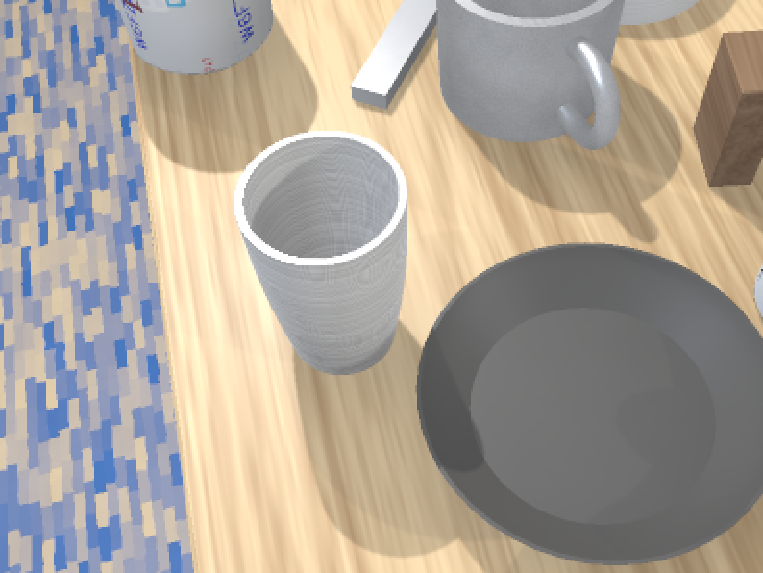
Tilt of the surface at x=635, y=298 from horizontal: 39°
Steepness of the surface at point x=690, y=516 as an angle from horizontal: 40°
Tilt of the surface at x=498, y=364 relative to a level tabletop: 0°
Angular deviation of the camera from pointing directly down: 35°
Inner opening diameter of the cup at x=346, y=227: 5.3 cm
